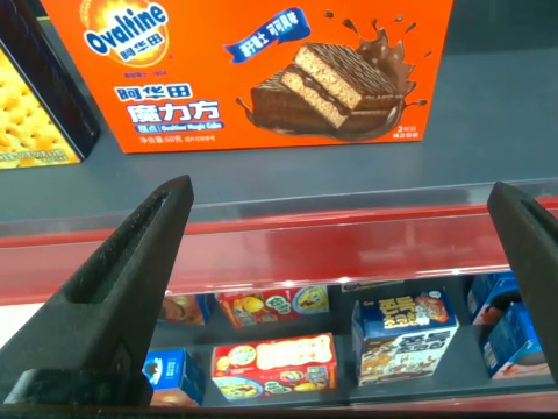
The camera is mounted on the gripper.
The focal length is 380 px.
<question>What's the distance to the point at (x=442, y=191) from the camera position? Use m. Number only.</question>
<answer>0.174</answer>
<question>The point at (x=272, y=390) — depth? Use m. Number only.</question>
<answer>0.454</answer>
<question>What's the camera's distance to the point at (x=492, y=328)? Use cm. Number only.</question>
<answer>47.8</answer>
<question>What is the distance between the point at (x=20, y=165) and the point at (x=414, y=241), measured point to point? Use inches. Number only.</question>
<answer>8.5</answer>
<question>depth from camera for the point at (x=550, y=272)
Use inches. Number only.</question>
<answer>3.4</answer>
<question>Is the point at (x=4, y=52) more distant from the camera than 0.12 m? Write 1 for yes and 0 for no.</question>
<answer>1</answer>
